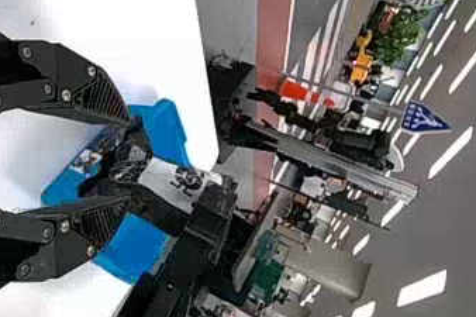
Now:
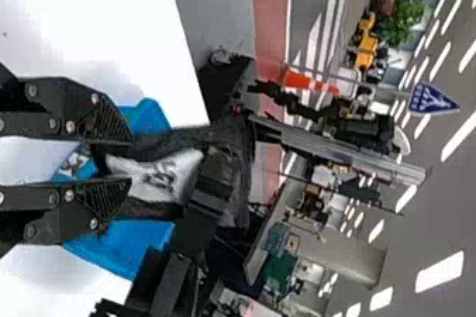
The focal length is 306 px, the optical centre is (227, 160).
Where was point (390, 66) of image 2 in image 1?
[383, 83]
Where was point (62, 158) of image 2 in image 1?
[73, 154]
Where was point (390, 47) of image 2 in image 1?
[384, 64]
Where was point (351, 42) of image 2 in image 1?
[347, 57]
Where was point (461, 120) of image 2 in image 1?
[449, 140]
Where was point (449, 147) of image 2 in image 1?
[437, 166]
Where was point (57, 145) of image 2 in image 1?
[70, 140]
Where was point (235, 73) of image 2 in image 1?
[236, 79]
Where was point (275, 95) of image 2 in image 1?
[274, 104]
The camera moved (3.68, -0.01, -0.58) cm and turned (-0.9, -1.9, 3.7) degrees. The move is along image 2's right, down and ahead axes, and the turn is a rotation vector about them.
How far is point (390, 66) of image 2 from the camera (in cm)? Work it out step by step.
Same point in image 1: (383, 83)
Lens distortion: small
With the camera's turn undone = (383, 83) rotated by (0.9, 1.9, -3.7) degrees = (391, 66)
Disparity in x = 391 − 390 = 1 px, too small to triangulate
Depth ≈ 1089.8 cm
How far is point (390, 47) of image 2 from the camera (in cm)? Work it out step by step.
Same point in image 1: (384, 64)
Lens distortion: small
With the camera's turn undone = (384, 64) rotated by (0.9, 1.9, -3.7) degrees = (391, 46)
Disparity in x = 391 − 390 = 1 px, too small to triangulate
Depth ≈ 1051.9 cm
